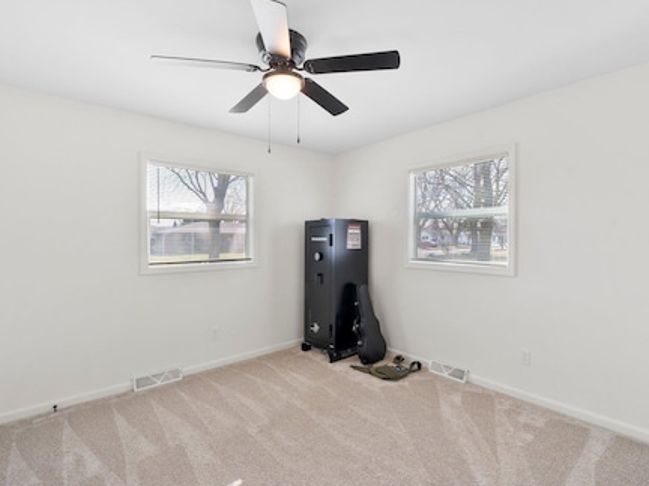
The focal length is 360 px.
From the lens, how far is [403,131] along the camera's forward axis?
365 cm

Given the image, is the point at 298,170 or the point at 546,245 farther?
the point at 298,170

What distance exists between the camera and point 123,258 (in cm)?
318

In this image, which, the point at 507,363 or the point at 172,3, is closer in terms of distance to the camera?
the point at 172,3

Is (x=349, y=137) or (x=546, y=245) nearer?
(x=546, y=245)

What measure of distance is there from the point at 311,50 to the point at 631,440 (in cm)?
314

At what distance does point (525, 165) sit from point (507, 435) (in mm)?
1985

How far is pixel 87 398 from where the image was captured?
299 centimetres

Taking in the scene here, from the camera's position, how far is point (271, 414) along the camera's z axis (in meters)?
2.68

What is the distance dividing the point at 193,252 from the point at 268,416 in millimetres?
1767

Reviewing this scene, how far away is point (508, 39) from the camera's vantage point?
74.7 inches

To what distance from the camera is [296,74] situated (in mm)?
1812

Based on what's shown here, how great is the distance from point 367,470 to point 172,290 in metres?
2.33

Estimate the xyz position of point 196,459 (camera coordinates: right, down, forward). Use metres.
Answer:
(-0.74, 1.28, 2.18)

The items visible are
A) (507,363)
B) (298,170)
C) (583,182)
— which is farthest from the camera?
(298,170)

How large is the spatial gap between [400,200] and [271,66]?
2328mm

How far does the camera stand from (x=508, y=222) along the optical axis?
2.86 m

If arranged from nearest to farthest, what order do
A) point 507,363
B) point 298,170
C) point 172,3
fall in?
point 172,3 < point 507,363 < point 298,170

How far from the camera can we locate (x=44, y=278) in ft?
9.31

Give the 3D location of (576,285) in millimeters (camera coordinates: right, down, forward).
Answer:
(1836, 307, 2471)

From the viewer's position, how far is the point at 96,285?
3.06 metres

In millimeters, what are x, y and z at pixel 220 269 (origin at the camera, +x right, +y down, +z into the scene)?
(-1040, 260, 3709)

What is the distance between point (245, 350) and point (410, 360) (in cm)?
175
